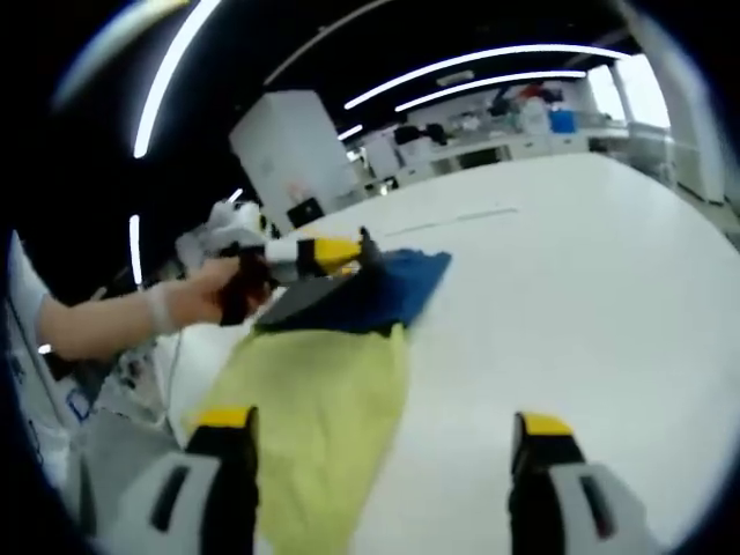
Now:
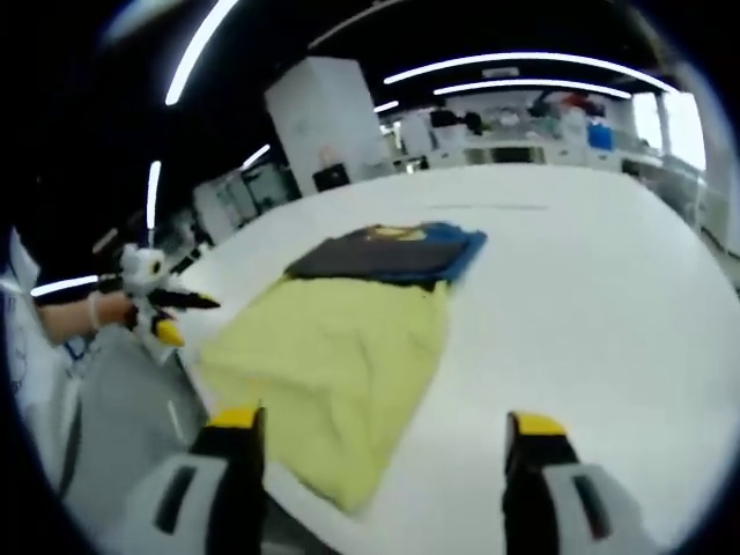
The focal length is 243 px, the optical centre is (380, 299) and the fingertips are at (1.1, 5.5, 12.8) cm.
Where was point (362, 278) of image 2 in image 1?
[322, 328]
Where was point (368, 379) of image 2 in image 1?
[326, 446]
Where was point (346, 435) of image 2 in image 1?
[308, 507]
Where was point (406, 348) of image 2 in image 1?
[364, 405]
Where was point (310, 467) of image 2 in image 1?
[278, 536]
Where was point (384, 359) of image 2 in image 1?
[341, 422]
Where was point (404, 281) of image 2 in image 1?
[361, 329]
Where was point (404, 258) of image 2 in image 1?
[360, 301]
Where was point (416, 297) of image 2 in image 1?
[374, 345]
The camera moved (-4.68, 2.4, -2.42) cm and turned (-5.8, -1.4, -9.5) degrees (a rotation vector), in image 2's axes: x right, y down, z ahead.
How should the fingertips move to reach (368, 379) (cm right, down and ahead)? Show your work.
In image 1: (326, 446)
Lens distortion: too large to triangulate
Depth ≈ 20.2 cm
Right of the camera ≈ -1.0 cm
Down from the camera ≈ 7.0 cm
From the fingertips = (right, down, depth) - fingertips = (-1.0, 7.0, 20.2) - (1.1, 5.5, 12.8) = (-2.1, 1.5, 7.4) cm
Would the fingertips close on that exact spot? no
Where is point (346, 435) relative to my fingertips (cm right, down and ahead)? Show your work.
In image 1: (308, 507)
Lens distortion: too large to triangulate
Depth ≈ 16.2 cm
Right of the camera ≈ -2.6 cm
Down from the camera ≈ 10.3 cm
From the fingertips = (right, down, depth) - fingertips = (-2.6, 10.3, 16.2) - (1.1, 5.5, 12.8) = (-3.7, 4.8, 3.4) cm
Would the fingertips close on that exact spot? no
